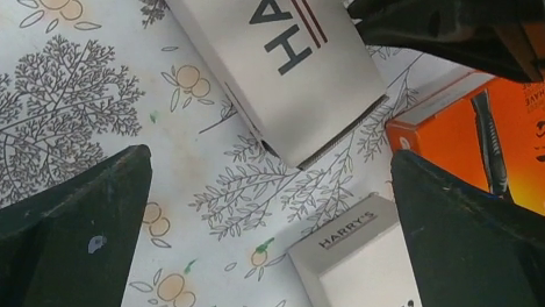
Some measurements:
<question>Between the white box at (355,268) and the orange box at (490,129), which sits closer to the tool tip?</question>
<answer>The white box.</answer>
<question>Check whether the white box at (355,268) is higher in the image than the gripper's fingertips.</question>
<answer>No.</answer>
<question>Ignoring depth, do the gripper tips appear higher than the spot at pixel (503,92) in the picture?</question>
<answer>No.</answer>
